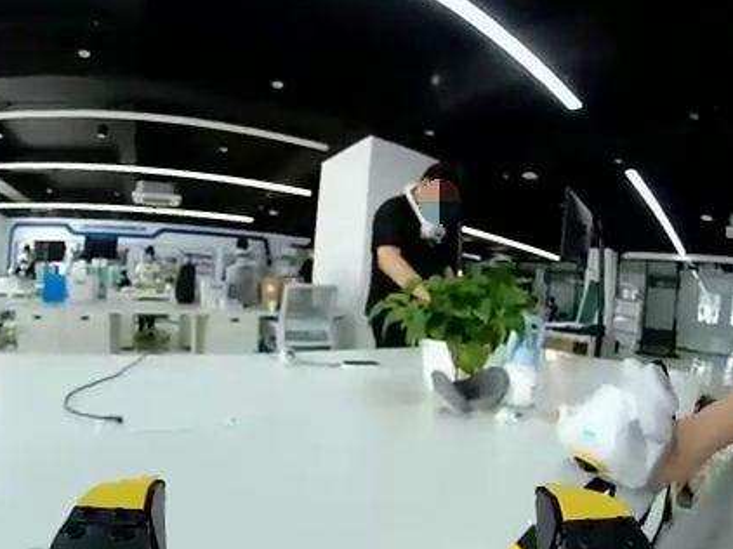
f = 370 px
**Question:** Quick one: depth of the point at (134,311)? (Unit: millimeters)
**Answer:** Roughly 2239 millimeters from the viewpoint.

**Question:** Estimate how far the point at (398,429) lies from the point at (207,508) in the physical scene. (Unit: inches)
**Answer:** Close to 14.5 inches.

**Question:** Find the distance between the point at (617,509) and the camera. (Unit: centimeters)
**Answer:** The camera is 7.2 centimeters from the point at (617,509).

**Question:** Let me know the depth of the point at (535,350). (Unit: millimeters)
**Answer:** The point at (535,350) sits about 731 millimeters away.

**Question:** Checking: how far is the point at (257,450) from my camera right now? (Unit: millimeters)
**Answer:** Roughly 460 millimeters.

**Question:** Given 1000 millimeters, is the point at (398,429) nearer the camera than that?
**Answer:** yep

